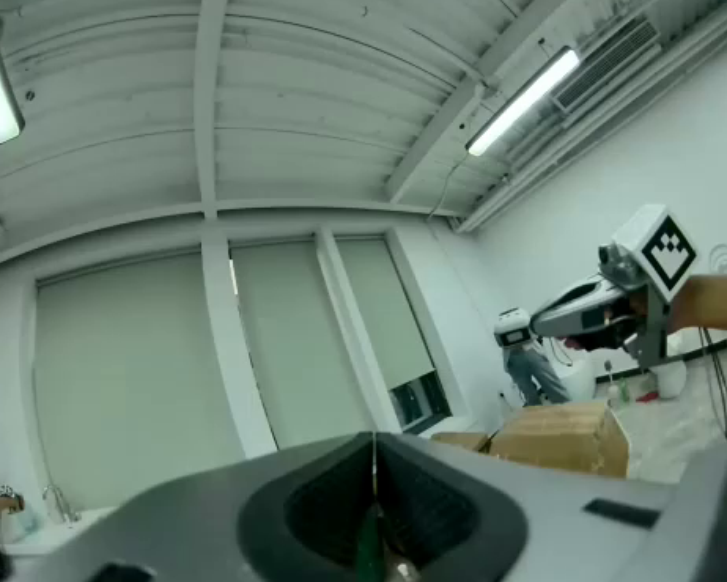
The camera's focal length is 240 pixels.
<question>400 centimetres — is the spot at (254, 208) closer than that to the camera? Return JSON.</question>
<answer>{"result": true}</answer>
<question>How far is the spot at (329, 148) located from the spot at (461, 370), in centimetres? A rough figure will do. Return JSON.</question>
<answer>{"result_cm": 225}</answer>
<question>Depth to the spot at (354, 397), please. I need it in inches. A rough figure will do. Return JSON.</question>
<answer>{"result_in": 69}</answer>
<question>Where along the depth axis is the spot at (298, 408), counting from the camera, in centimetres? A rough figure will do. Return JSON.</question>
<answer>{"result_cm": 155}</answer>
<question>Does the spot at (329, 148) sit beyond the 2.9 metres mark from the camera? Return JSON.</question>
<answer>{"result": false}</answer>
